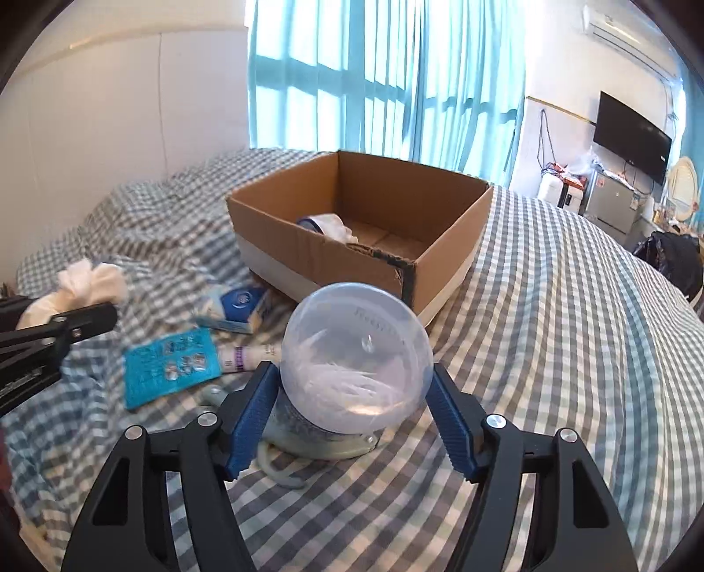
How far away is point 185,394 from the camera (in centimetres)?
17.3

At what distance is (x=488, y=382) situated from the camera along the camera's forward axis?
0.616 ft

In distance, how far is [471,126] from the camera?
5.644 ft

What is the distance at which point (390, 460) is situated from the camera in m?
0.153

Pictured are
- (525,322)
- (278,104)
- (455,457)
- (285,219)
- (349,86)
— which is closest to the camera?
(455,457)

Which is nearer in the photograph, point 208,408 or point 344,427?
point 344,427

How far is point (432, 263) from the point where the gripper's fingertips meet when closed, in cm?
8.5

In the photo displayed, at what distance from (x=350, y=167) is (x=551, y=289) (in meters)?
0.305

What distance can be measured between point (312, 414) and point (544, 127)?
88.56 inches

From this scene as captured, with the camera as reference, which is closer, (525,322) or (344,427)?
(344,427)

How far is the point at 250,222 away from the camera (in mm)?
233

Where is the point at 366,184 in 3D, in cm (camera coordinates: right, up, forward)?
(1.9, 15.1, 34.6)

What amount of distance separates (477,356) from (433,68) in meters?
2.355

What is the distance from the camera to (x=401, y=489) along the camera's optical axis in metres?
0.135

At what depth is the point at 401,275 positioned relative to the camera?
156mm

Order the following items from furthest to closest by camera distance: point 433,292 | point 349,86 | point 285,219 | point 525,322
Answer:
point 349,86 → point 285,219 → point 525,322 → point 433,292

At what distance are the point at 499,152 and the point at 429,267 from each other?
87.74 inches

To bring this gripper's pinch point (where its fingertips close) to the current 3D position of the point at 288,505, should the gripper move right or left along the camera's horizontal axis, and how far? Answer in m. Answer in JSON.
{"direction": "left", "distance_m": 0.039}

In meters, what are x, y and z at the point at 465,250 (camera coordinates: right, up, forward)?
(0.100, 0.040, 0.223)

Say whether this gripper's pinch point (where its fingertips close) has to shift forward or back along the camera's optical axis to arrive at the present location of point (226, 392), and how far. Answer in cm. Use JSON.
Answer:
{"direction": "forward", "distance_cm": 4.6}

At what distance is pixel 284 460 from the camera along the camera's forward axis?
0.152 m

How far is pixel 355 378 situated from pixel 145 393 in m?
0.184

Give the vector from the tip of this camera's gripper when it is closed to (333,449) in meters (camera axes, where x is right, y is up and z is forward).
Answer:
(-0.013, -0.064, 0.027)

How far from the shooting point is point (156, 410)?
15.8 centimetres

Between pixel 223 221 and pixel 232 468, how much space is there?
40.1 cm

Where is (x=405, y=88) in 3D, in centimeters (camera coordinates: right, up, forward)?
(41.5, 162.9, 164.5)

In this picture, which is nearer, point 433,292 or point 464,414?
point 464,414
